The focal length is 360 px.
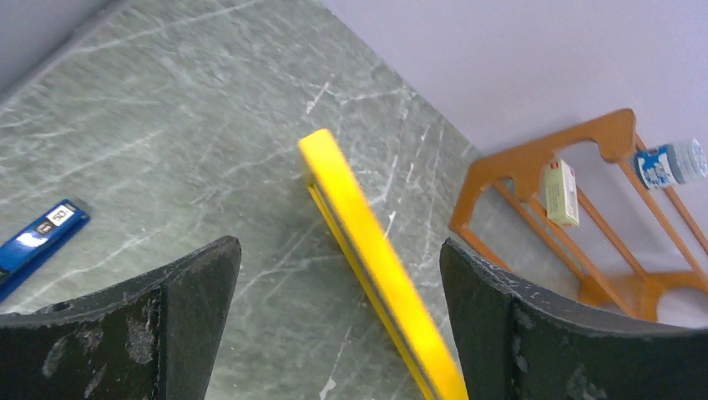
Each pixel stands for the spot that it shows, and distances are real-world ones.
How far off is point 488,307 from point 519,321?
18 mm

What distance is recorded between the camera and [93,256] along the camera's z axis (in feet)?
1.307

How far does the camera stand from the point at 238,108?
53.1cm

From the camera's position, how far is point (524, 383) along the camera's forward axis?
76 millimetres

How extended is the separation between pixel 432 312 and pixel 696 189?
0.559 meters

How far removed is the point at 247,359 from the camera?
0.461 metres

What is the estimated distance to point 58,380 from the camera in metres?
0.060

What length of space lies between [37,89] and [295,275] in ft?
1.243

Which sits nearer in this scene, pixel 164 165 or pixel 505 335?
pixel 505 335

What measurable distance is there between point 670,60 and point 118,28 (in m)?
0.782

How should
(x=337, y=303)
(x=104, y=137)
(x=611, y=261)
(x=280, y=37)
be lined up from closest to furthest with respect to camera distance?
(x=104, y=137) → (x=337, y=303) → (x=280, y=37) → (x=611, y=261)

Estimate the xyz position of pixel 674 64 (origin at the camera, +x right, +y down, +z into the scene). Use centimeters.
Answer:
(48.2, -20.7, 53.5)

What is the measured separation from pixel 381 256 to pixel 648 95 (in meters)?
0.632

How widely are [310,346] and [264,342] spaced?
0.224 ft

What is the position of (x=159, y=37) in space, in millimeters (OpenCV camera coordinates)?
(-266, -228, 492)

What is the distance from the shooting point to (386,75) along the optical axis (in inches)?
28.17

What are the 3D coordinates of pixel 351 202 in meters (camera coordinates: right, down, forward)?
(-0.001, 0.000, 0.208)

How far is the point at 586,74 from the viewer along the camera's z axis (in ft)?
1.958

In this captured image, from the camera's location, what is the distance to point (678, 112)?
0.587 meters

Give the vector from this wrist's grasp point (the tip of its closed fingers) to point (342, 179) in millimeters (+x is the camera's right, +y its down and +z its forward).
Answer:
(0, -31, 61)

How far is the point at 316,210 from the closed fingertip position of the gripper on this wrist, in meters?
0.417

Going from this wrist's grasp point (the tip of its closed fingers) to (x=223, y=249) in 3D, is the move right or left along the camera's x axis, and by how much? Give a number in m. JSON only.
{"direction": "left", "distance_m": 0.041}

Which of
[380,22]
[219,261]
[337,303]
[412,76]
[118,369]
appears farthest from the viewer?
[412,76]

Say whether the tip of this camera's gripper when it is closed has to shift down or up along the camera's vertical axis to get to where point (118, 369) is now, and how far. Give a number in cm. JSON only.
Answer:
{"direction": "down", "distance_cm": 1.7}

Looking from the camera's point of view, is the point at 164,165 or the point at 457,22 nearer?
the point at 164,165

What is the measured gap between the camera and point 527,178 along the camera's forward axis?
63.6 cm

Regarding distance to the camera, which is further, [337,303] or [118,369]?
[337,303]
